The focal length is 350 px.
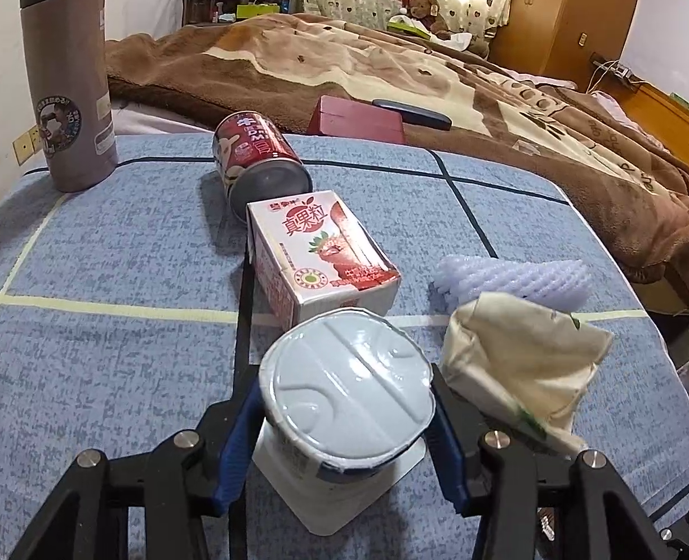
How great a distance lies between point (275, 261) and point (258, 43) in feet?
2.280

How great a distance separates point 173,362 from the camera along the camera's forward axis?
0.138 m

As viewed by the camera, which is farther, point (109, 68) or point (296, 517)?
point (109, 68)

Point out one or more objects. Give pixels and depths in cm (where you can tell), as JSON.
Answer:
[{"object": "beige paper bag", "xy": [523, 365], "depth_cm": 13.3}, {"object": "grey thermos", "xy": [66, 64]}, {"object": "brown blanket", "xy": [401, 64], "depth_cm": 76.1}, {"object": "white yogurt cup", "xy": [348, 394], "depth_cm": 8.5}, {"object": "white foam net", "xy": [511, 278]}, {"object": "strawberry drink carton", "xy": [317, 256], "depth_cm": 15.4}]

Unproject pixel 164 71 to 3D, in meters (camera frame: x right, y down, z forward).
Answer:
(-0.275, -0.322, 0.412)

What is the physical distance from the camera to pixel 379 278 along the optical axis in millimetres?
151

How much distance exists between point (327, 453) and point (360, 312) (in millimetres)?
43

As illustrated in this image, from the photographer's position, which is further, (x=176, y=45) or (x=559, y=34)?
(x=559, y=34)

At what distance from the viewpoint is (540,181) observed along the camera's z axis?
335 millimetres

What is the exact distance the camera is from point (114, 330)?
141 mm

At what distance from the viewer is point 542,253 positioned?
0.792 feet

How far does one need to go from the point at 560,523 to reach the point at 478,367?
0.076m

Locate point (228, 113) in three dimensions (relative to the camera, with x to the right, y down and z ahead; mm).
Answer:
(-150, -217, 398)

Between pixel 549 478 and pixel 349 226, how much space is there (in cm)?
13.9

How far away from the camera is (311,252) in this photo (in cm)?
15.5

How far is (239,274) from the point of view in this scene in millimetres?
180

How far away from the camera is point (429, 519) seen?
0.110m

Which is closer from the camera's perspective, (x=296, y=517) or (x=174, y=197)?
(x=296, y=517)
